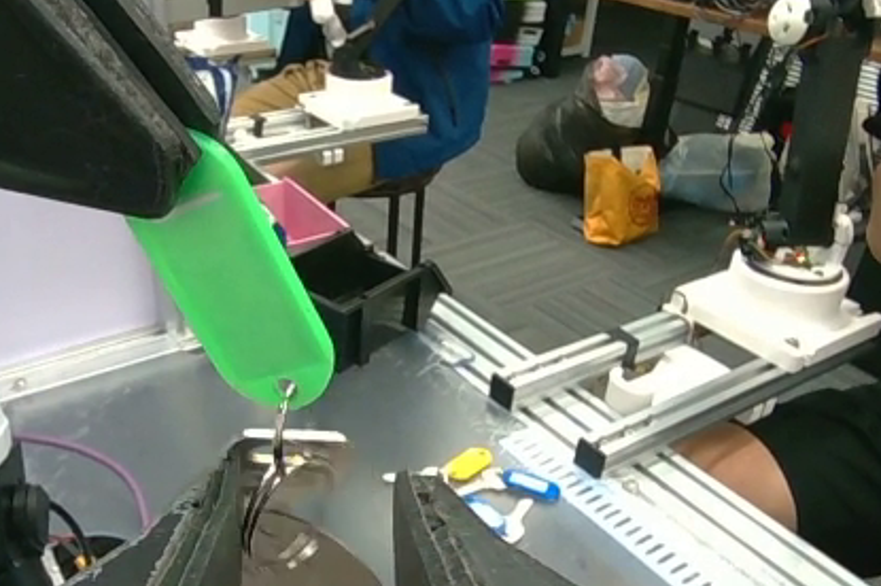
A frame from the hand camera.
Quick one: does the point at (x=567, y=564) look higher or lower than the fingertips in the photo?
lower
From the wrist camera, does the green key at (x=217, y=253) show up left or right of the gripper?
left
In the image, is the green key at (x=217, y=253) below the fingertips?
no
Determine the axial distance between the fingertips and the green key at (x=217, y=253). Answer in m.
0.014 m
